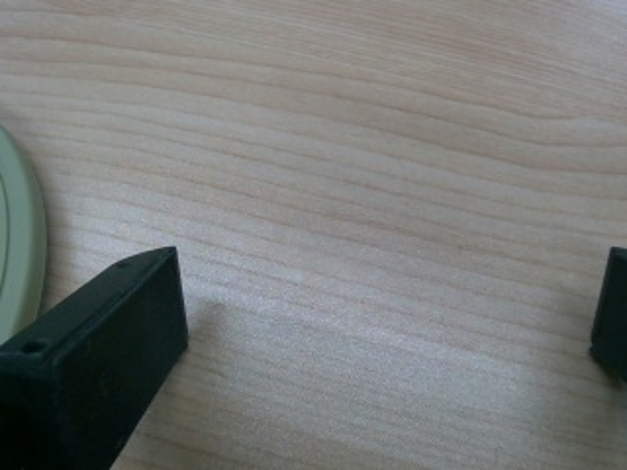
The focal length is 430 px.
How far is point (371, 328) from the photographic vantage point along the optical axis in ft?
0.31

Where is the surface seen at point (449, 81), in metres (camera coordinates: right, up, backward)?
(0.041, 0.047, -0.126)

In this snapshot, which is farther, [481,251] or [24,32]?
[24,32]

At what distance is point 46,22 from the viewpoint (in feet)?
0.49

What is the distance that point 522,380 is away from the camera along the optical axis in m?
0.09

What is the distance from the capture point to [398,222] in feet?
0.35

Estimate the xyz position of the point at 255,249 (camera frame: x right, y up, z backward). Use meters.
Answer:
(-0.014, -0.004, -0.106)

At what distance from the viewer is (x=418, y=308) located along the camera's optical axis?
0.10 meters

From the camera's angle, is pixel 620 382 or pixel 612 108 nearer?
pixel 620 382

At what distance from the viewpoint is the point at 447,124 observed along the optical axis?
11.8 cm

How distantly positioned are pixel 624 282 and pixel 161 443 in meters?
0.09

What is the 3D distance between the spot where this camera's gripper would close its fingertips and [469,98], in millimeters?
55

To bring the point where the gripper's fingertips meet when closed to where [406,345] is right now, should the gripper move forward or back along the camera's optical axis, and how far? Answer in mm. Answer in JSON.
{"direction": "back", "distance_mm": 19}

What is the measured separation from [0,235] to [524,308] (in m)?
0.12

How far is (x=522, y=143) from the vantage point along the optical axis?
0.11 m

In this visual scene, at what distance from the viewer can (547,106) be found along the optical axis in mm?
118

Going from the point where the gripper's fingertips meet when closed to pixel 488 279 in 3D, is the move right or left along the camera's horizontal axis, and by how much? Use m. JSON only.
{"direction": "right", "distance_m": 0.022}

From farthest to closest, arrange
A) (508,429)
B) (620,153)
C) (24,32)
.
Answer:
(24,32) → (620,153) → (508,429)

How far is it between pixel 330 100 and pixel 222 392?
84mm

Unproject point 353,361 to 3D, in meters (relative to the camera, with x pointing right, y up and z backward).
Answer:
(0.009, -0.027, -0.092)

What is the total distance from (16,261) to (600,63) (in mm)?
168

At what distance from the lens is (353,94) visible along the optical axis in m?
0.13

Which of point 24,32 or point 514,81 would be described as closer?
point 514,81

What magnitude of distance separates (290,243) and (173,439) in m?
0.05

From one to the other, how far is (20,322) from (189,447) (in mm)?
45

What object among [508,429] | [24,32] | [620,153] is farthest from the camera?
[24,32]

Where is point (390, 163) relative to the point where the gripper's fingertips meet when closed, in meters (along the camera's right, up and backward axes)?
(0.002, 0.026, -0.003)
